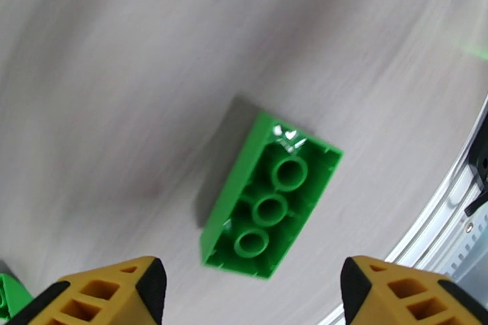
The green brick at (x=283, y=169): how far above or below the gripper axis, as the wrist camera sees it (cm)?
3.0 centimeters up in the wrist view.
How far forward must the end effector still travel before its fingertips draw even with the green brick at (x=283, y=169) (cm)?
2.7 centimeters ahead.
how much to nudge the hand left or right for the green brick at (x=283, y=169)
I need it in cm.
1.2 centimeters right.
